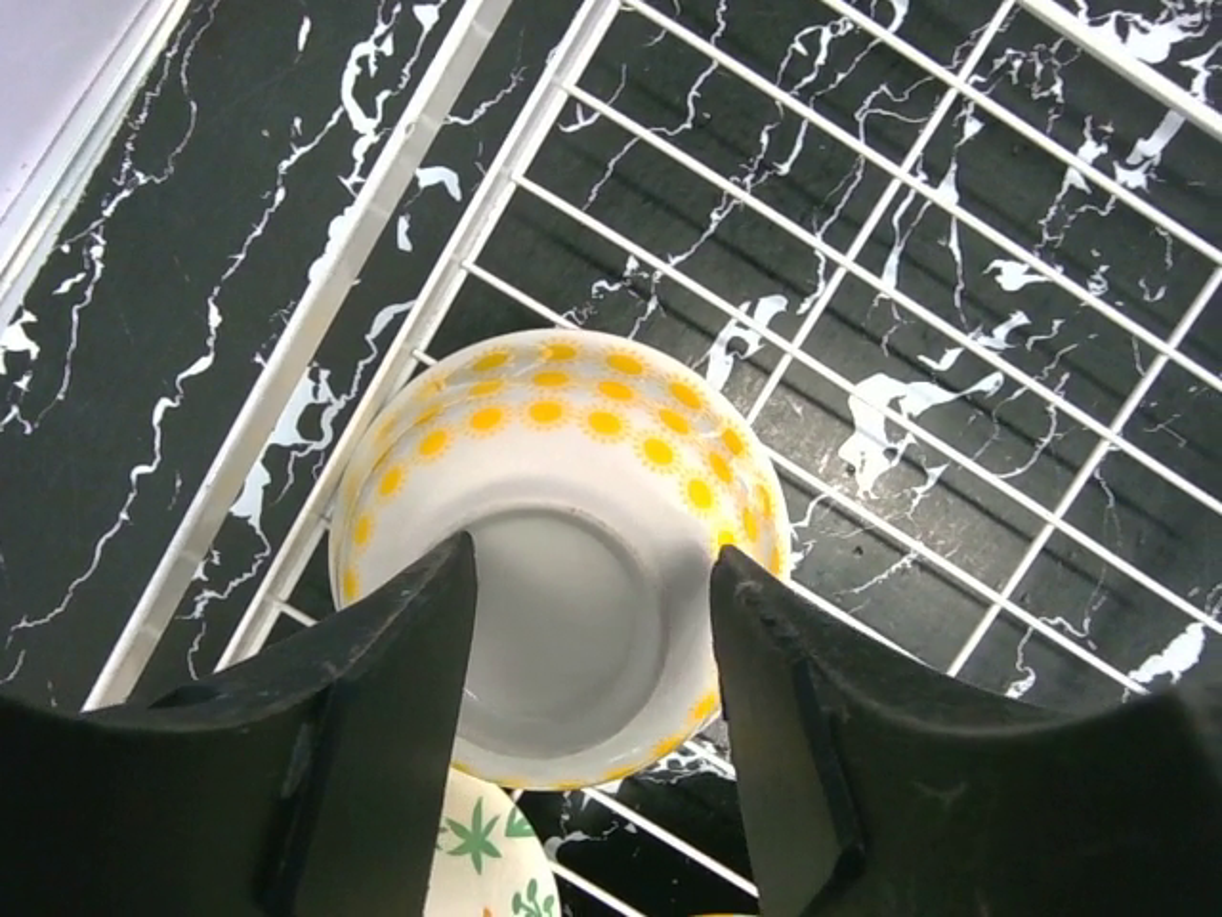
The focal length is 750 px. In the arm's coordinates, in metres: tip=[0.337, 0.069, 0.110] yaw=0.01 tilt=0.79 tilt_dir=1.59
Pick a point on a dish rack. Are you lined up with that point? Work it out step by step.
Dish rack: pixel (1173, 354)
Going straight down, the gripper lands at: (587, 558)
Offset right in the image ≈ 0.182 m
Offset up in the image ≈ 0.047 m
Image right, in the arm's axes = (cos(yaw), sin(yaw)) = (cos(0.01), sin(0.01)) = (1.000, 0.010)
Image up, in the arm's axes = (-sin(yaw), cos(yaw)) = (-0.010, 1.000)
Move = offset right × image right + offset up × image up = 0.182 × (1.000, 0.010) + 0.047 × (-0.010, 1.000) = (0.182, 0.049) m
Goal = tip + move = (0.337, 0.069) + (0.182, 0.049) = (0.519, 0.118) m
Length of the move = √(0.182² + 0.049²) = 0.188 m
Lined up (within 0.02 m)? 0.188 ≥ 0.02, so no
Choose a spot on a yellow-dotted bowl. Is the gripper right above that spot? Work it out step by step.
Yellow-dotted bowl: pixel (596, 469)
Going straight down, the gripper lands at: (587, 558)
Offset right in the image ≈ 0.001 m
Offset up in the image ≈ 0.018 m
Image right, in the arm's axes = (cos(yaw), sin(yaw)) = (cos(0.01), sin(0.01)) = (1.000, 0.010)
Image up, in the arm's axes = (-sin(yaw), cos(yaw)) = (-0.010, 1.000)
Move = offset right × image right + offset up × image up = 0.001 × (1.000, 0.010) + 0.018 × (-0.010, 1.000) = (0.001, 0.018) m
Goal = tip + move = (0.337, 0.069) + (0.001, 0.018) = (0.338, 0.087) m
Length of the move = √(0.001² + 0.018²) = 0.018 m
Lined up (within 0.02 m)? 0.018 < 0.02, so yes
